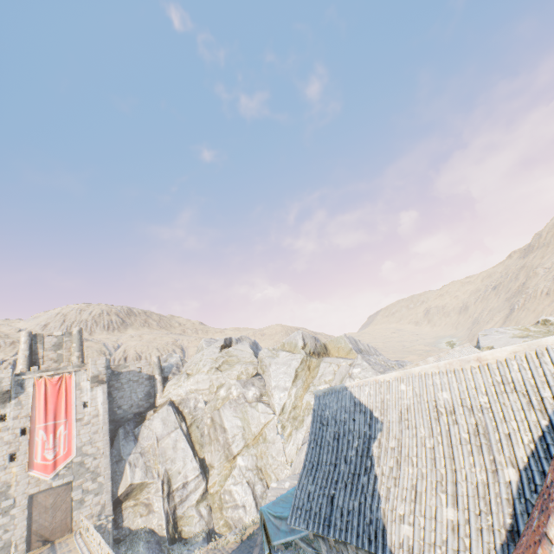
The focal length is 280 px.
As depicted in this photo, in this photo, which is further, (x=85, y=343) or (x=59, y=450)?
(x=85, y=343)

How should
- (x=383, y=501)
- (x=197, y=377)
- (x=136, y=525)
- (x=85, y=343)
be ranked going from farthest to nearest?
(x=85, y=343), (x=197, y=377), (x=136, y=525), (x=383, y=501)

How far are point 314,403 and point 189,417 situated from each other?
93.1 ft

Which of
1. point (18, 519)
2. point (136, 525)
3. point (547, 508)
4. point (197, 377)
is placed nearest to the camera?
point (547, 508)

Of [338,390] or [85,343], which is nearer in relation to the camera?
[338,390]

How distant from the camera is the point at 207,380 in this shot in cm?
3522

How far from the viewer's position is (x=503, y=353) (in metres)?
6.23

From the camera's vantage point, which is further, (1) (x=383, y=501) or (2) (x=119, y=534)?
(2) (x=119, y=534)

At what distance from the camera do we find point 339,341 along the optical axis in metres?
37.0

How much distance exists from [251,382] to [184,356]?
41.3 metres

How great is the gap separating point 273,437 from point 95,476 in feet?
56.3

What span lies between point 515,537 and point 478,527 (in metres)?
0.54

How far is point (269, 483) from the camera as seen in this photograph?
83.4 feet

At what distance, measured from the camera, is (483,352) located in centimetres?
653

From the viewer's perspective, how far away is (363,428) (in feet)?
26.0

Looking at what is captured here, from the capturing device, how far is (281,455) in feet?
85.6

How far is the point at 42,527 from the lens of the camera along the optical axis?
23219mm

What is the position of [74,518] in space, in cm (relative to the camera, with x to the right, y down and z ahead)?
(-1777, 2128, 2436)

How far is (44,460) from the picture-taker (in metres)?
24.6

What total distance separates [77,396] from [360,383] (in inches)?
1224

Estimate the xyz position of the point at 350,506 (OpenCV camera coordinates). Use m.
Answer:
(1.79, 5.64, 6.79)

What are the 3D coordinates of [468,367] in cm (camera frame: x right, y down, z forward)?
(465, 219, 671)

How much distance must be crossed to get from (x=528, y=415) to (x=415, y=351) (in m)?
84.3
